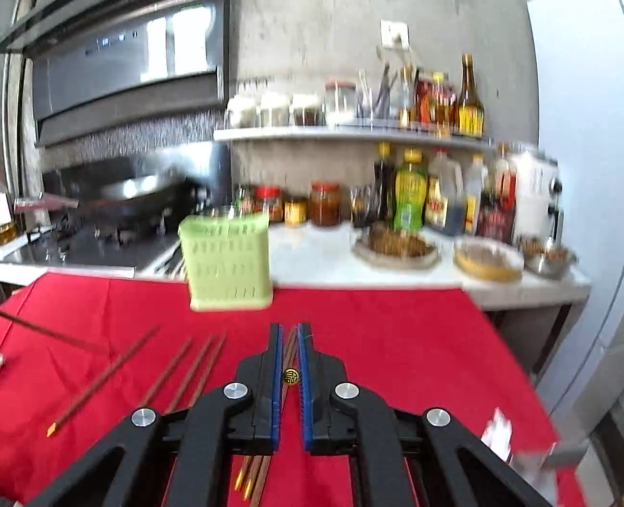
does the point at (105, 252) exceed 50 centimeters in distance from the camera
Yep.

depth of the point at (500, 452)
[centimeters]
19.6 centimeters.

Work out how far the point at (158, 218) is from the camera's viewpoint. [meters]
0.769 meters.

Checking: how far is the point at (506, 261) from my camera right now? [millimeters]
585 millimeters.

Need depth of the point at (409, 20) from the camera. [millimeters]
697 millimeters.

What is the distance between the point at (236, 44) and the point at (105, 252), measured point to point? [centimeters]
74.8 centimeters.

